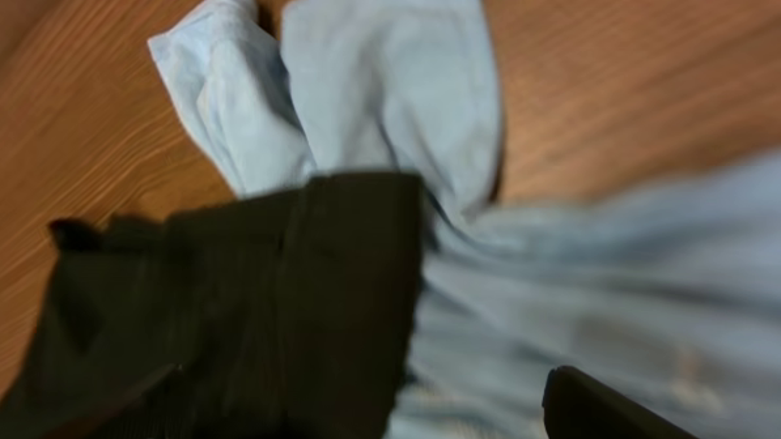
- Along the gripper's forward direction, how far do the fingertips have left to the black cloth located at [219, 346]?
- ~0.125m
- How far must the jaws travel forward to reach the level of the white garment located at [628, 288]?
- ~0.073m
- Is the white garment positioned to the left or right of the gripper in this frame?
- right
- By how much, and which way, is the black cloth located at [219, 346] off to the side of the gripper?
- 0.088m left
